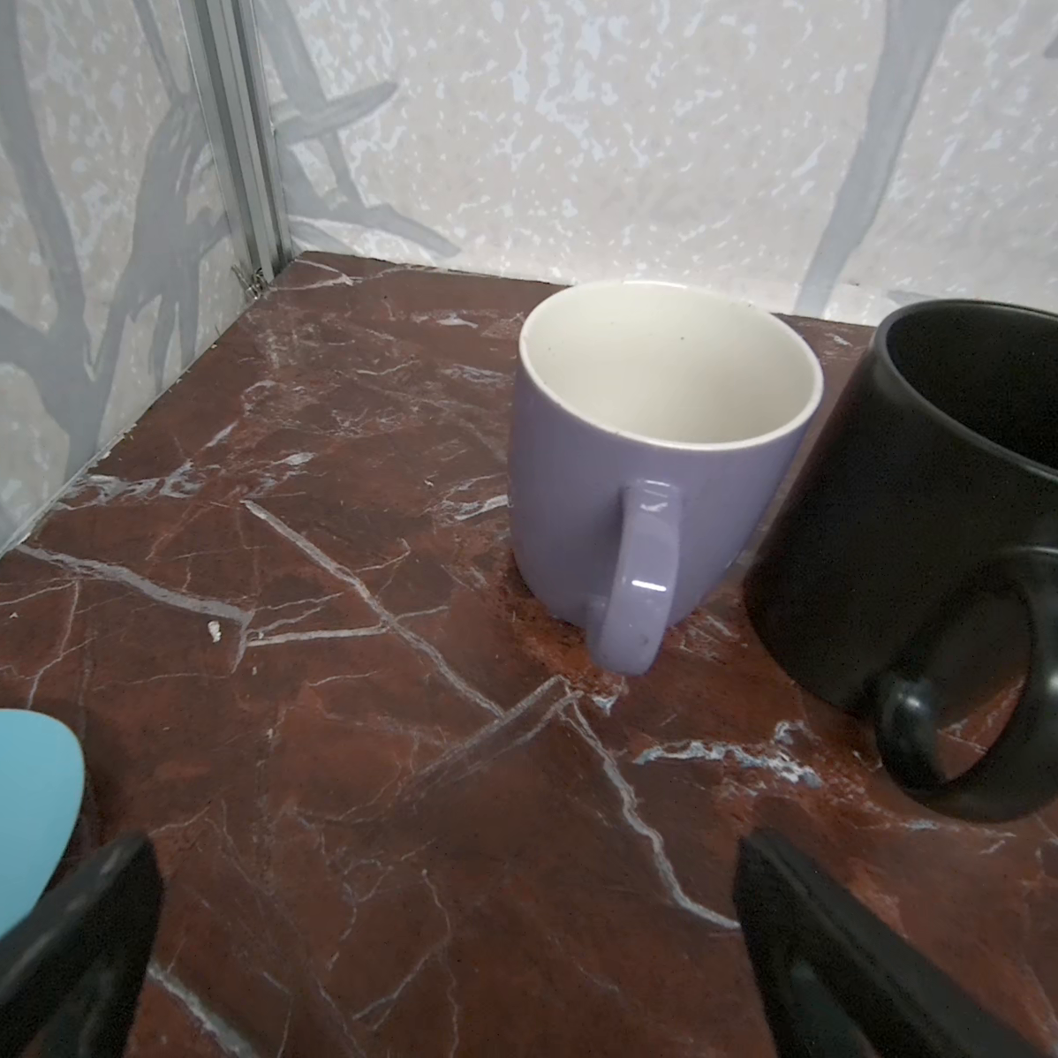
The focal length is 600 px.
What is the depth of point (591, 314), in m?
0.207
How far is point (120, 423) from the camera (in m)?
0.369
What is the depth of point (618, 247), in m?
0.410
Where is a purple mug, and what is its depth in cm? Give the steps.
Location: (613, 493)
Endpoints: (513, 400), (757, 527)
Span in the image = sqrt((757 - 513)^2 + (527 - 400)^2) = 275 px
True span: about 7.9 cm
Distance from the camera = focal length * true span / span in the image = 600 * 7.9 / 275 = 17.2 cm
